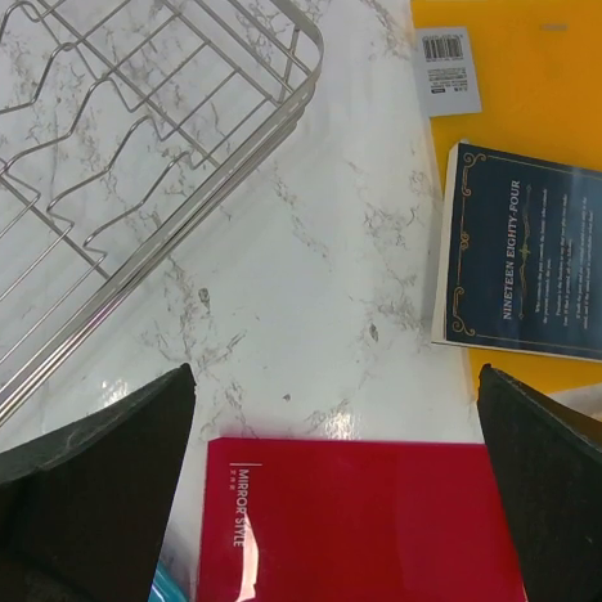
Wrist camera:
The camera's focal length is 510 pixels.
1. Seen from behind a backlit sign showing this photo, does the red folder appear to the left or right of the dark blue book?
right
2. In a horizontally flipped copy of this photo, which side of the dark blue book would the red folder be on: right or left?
right
